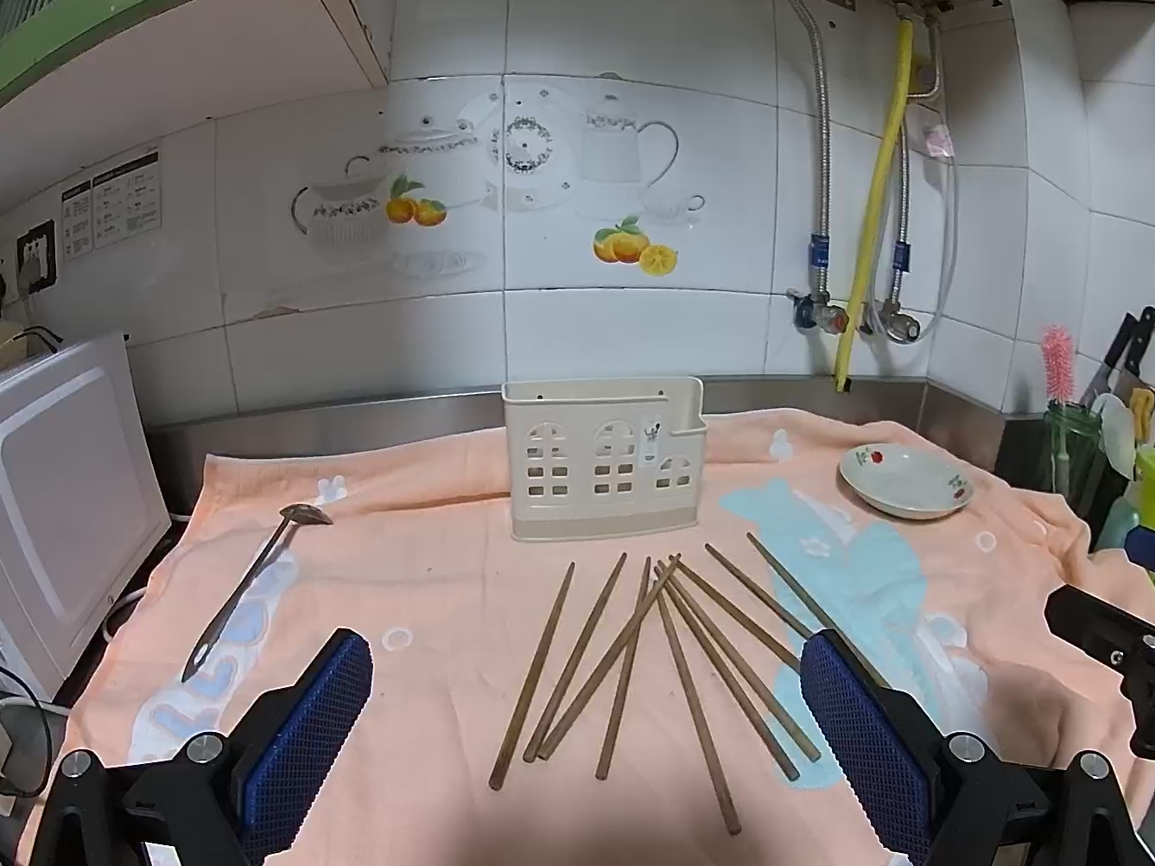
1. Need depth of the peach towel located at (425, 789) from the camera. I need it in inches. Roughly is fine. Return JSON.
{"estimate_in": 10}
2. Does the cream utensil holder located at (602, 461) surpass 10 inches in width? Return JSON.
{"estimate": false}
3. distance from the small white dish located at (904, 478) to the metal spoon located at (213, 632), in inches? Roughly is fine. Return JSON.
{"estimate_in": 31}
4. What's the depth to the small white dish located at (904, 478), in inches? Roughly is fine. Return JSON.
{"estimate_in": 24}
